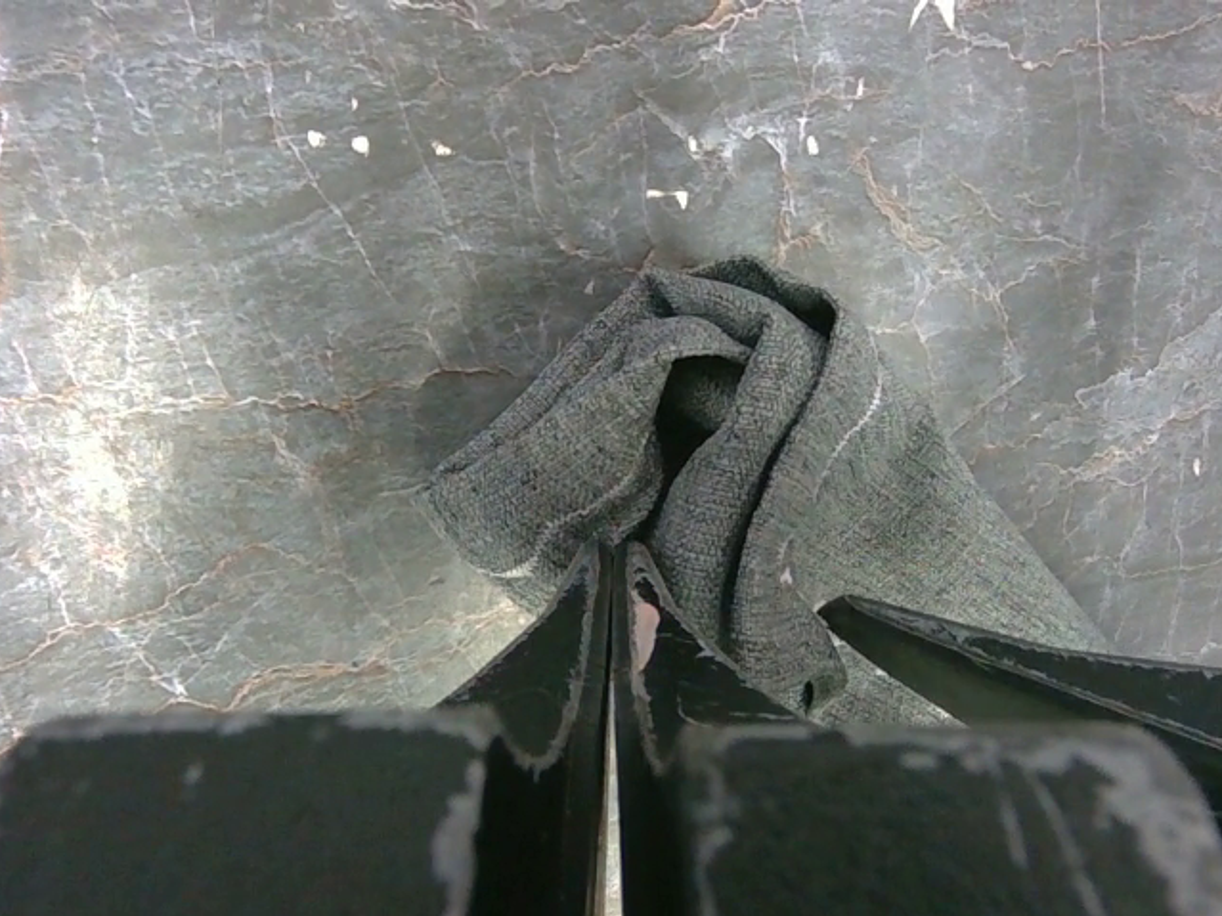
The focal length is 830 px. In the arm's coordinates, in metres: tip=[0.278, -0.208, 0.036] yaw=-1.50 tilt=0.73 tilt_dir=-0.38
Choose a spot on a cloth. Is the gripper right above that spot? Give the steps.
Cloth: at (720, 435)
Going straight down, the gripper lands at: (567, 523)
Offset right in the image ≈ 0.016 m
Offset up in the image ≈ 0.024 m
Image right, in the arm's axes = (cos(yaw), sin(yaw)) = (cos(-1.50), sin(-1.50)) = (0.071, -0.997)
Image up, in the arm's axes = (-sin(yaw), cos(yaw)) = (0.997, 0.071)
Move = offset right × image right + offset up × image up = 0.016 × (0.071, -0.997) + 0.024 × (0.997, 0.071) = (0.025, -0.014) m
New position = tip + move = (0.278, -0.208) + (0.025, -0.014) = (0.303, -0.222) m
Distance to move = √(0.025² + (-0.014)²) = 0.029 m
Lined up (within 0.02 m)? 0.029 ≥ 0.02, so no
